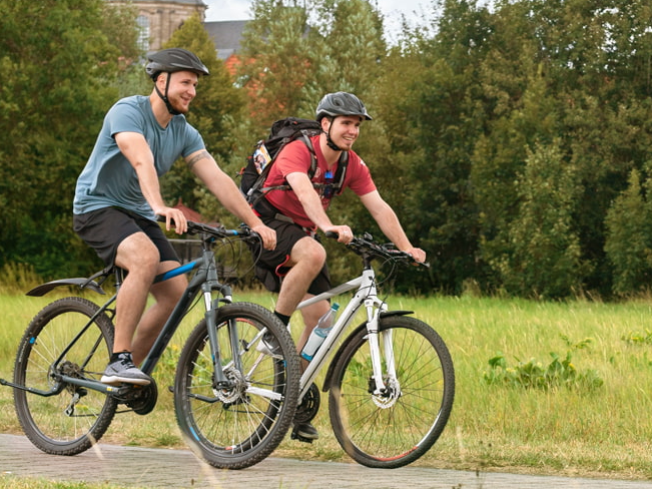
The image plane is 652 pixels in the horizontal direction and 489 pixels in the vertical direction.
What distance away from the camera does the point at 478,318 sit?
63.7ft

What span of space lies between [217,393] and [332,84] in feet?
138

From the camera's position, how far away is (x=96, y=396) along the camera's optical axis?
7444 millimetres

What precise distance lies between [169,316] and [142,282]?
297mm

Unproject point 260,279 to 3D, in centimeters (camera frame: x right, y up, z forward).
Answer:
(-39, -20, 779)

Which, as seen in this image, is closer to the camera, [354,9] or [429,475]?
[429,475]

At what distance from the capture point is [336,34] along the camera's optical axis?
50469mm

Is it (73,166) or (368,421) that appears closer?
(368,421)

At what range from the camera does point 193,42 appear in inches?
2856

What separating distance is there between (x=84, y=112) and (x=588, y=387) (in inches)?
1319

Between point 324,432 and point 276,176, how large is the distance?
79.4 inches

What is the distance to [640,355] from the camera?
1201 cm

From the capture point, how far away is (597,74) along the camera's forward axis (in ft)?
148

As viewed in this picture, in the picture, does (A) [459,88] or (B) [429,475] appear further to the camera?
(A) [459,88]

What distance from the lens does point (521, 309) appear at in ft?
84.2

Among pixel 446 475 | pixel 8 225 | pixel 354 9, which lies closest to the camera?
pixel 446 475

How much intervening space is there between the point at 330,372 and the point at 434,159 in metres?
42.8

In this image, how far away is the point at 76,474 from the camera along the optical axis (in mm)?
6542

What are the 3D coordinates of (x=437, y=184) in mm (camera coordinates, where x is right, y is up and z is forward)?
(4151, 2225, 49225)

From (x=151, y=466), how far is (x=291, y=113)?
4468 cm

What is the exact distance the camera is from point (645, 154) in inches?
1725

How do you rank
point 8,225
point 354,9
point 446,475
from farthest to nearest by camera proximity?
1. point 354,9
2. point 8,225
3. point 446,475

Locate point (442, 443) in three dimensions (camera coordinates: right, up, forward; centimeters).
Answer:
(72, -124, 820)
